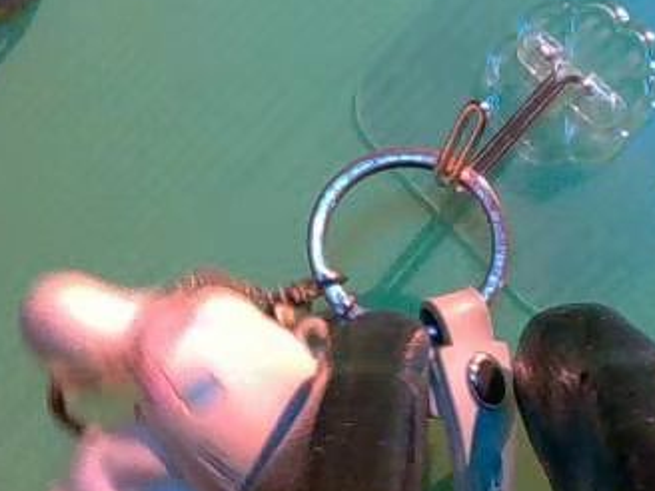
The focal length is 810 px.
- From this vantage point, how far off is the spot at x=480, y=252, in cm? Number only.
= 11.9
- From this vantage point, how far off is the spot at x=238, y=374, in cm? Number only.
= 9.8
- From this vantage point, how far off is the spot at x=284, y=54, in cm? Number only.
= 14.0
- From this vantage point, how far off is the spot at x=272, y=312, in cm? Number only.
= 11.5
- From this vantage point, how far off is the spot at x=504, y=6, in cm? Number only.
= 12.5
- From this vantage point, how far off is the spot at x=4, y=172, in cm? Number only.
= 16.0
